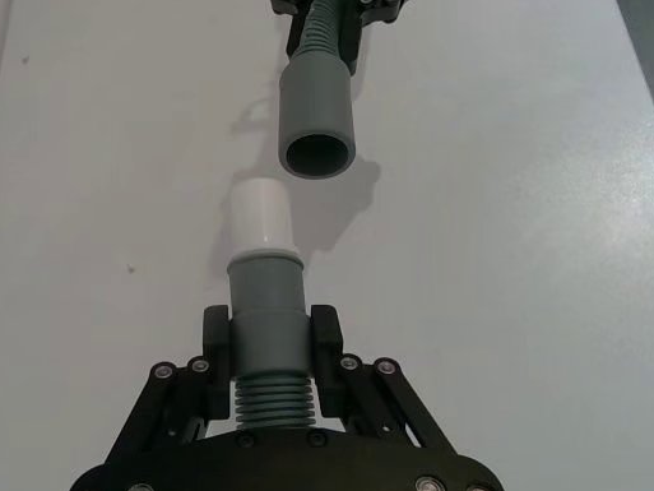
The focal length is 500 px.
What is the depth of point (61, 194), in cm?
40.8
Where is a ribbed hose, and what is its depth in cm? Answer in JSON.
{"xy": [272, 401], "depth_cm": 15.1}
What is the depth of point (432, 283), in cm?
28.2
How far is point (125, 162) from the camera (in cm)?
39.8
